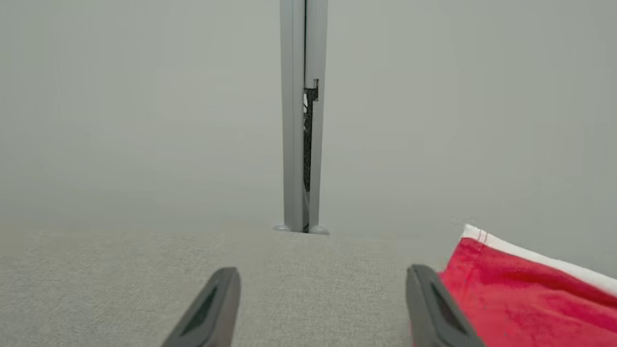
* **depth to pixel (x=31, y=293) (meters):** 0.343
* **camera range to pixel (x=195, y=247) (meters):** 0.409
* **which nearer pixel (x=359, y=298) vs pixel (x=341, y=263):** pixel (x=359, y=298)
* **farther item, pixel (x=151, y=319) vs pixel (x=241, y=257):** pixel (x=241, y=257)
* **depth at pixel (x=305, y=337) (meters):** 0.277
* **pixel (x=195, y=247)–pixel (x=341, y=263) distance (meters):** 0.148
